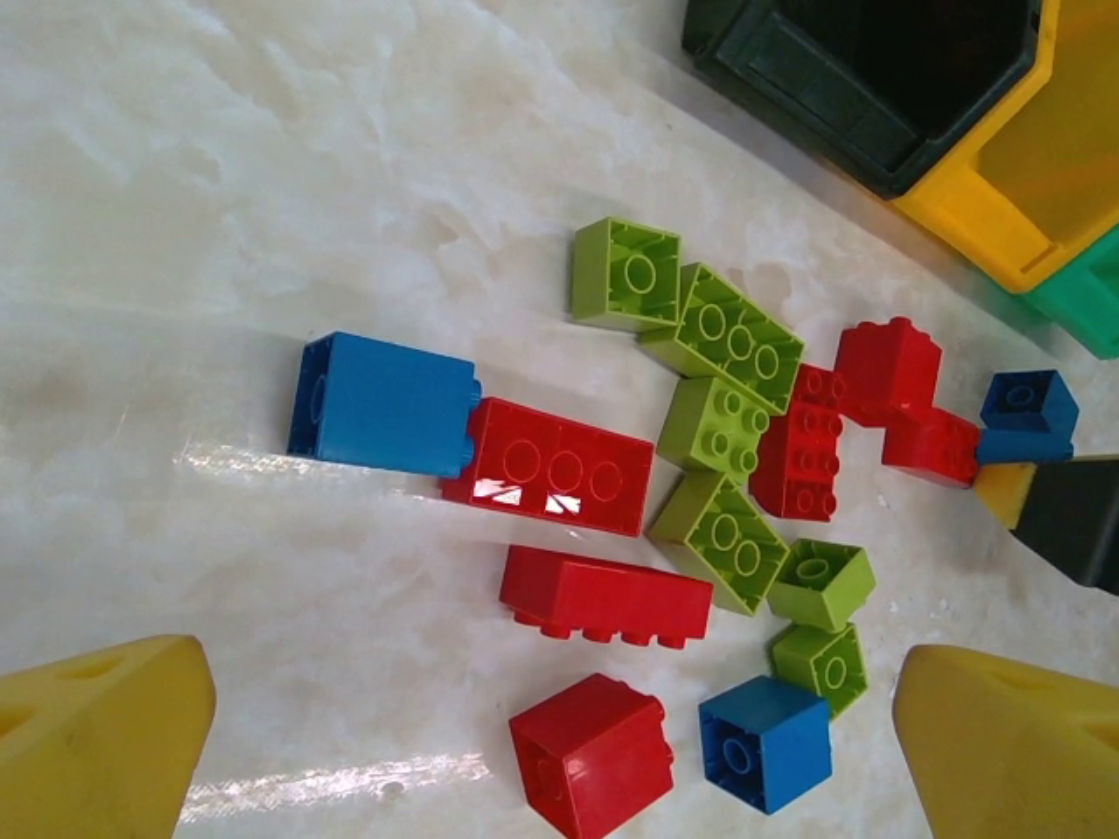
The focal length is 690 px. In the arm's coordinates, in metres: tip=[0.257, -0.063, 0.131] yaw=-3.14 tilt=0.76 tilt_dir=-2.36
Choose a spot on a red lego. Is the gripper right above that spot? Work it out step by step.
Red lego: pixel (591, 748)
Where the gripper would land: (313, 564)
Error right in the image ≈ 0.075 m
Error up in the image ≈ -0.057 m
Image right, in the arm's axes = (cos(yaw), sin(yaw)) = (cos(-3.14), sin(-3.14)) = (-1.000, -0.002)
Image up, in the arm's axes = (-sin(yaw), cos(yaw)) = (0.002, -1.000)
Move = error right · image right + error up · image up = 0.075 · (-1.000, -0.002) + (-0.057) · (0.002, -1.000) = (-0.075, 0.057) m
New position = tip + move = (0.257, -0.063) + (-0.075, 0.057) = (0.182, -0.006) m
Distance to move = √((-0.075)² + 0.057²) = 0.094 m
Lined up (within 0.02 m)? 0.094 ≥ 0.02, so no
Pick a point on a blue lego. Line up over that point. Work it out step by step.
Blue lego: pixel (387, 406)
Where the gripper would land: (313, 564)
Error right in the image ≈ 0.007 m
Error up in the image ≈ 0.042 m
Image right, in the arm's axes = (cos(yaw), sin(yaw)) = (cos(-3.14), sin(-3.14)) = (-1.000, -0.002)
Image up, in the arm's axes = (-sin(yaw), cos(yaw)) = (0.002, -1.000)
Move = error right · image right + error up · image up = 0.007 · (-1.000, -0.002) + 0.042 · (0.002, -1.000) = (-0.007, -0.042) m
New position = tip + move = (0.257, -0.063) + (-0.007, -0.042) = (0.250, -0.105) m
Distance to move = √((-0.007)² + (-0.042)²) = 0.043 m
Lined up already (within 0.02 m)? 0.043 ≥ 0.02, so no
